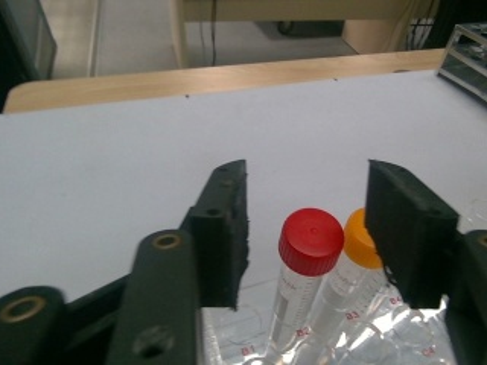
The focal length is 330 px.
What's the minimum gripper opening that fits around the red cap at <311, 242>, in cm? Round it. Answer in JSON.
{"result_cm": 2}
